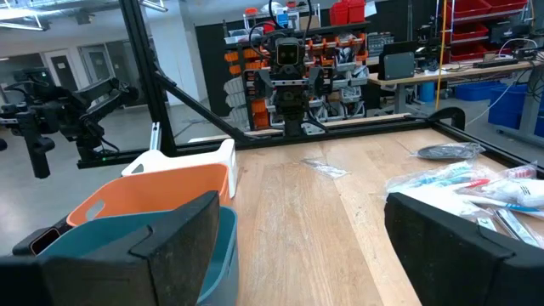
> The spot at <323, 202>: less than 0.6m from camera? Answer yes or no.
yes
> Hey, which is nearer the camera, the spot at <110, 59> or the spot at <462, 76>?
spot at <462, 76>
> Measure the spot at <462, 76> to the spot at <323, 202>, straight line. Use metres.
2.26
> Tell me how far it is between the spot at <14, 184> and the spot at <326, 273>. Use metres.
4.18
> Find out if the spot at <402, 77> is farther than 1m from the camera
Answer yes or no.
yes
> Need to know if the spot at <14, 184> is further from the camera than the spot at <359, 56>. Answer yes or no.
yes
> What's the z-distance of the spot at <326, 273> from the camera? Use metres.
0.31
